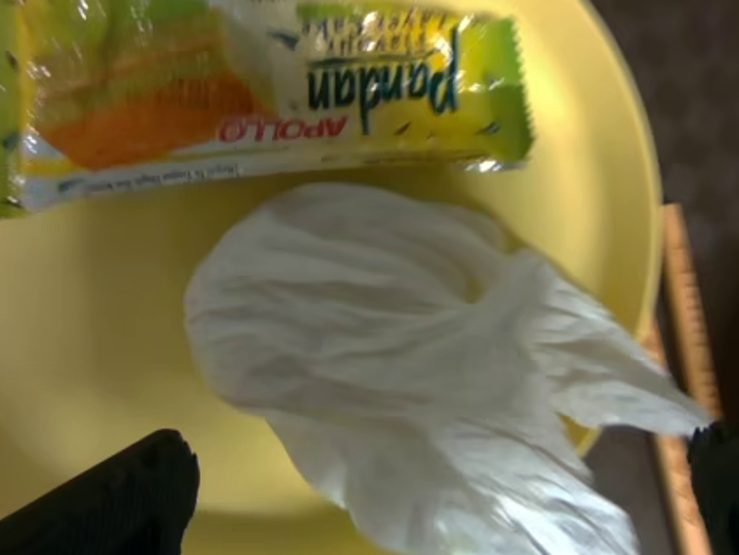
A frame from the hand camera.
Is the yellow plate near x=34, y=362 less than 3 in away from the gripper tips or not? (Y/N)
N

